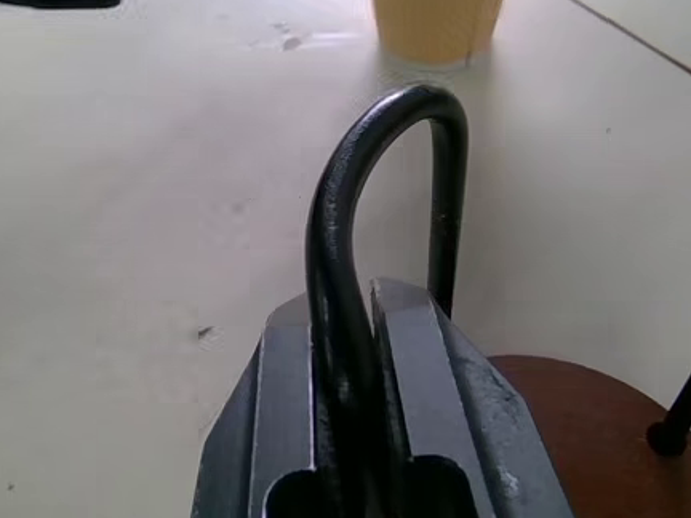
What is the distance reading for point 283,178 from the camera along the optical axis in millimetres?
262

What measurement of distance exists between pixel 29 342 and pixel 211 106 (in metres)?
0.134

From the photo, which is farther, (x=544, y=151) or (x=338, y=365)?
(x=544, y=151)

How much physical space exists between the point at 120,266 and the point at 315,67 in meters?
0.135

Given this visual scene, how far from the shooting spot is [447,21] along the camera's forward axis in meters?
0.265

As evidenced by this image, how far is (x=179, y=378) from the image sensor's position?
211 millimetres

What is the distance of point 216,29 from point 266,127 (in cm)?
8.0

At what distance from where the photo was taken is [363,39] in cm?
31.5

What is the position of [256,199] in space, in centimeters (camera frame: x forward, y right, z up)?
(25.5, -3.6, 2.4)

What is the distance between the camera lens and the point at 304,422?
66 millimetres

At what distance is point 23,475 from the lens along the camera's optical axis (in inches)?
7.53

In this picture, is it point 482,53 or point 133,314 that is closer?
point 133,314

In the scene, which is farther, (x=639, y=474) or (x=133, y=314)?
(x=133, y=314)

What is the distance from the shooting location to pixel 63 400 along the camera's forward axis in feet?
0.676

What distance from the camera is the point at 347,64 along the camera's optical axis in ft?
0.999

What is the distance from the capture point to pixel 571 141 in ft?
0.891

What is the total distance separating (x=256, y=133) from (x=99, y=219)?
77 mm

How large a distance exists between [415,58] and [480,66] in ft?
0.104

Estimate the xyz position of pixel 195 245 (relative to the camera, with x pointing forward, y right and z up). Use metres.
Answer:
(0.243, -0.058, 0.005)

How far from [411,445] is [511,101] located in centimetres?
24.9

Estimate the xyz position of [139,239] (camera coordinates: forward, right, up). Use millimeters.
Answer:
(245, -82, 8)

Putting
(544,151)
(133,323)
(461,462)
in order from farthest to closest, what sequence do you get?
(544,151) > (133,323) > (461,462)

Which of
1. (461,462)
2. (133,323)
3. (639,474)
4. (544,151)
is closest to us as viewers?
(461,462)
